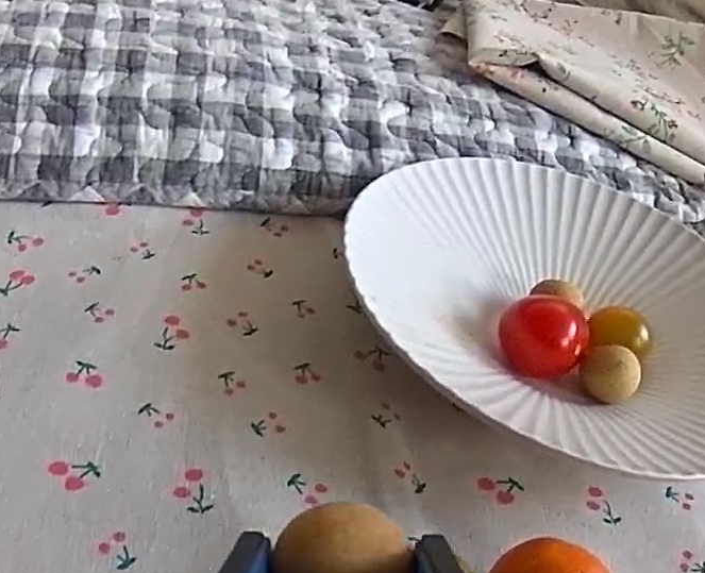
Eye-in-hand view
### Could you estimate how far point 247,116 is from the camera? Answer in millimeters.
approx. 399 millimeters

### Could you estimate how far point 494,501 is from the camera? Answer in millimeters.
approx. 281 millimeters

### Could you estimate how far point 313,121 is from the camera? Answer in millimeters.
approx. 410 millimeters

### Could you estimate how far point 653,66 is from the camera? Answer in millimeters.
approx. 584 millimeters

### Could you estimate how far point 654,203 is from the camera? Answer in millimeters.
approx. 451 millimeters

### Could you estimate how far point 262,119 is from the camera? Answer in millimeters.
approx. 401 millimeters

